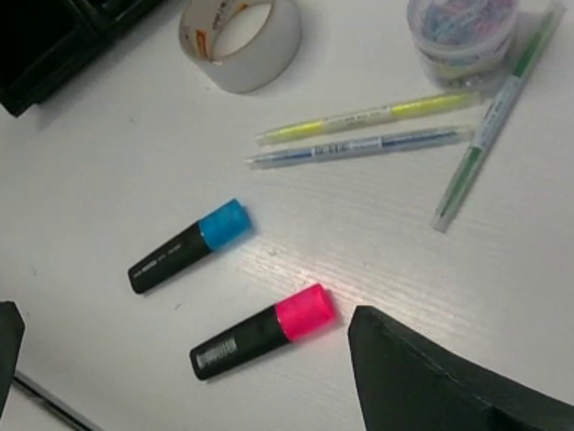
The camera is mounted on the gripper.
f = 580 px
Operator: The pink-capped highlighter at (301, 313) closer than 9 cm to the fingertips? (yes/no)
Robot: No
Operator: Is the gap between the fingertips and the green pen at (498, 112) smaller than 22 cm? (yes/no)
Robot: No
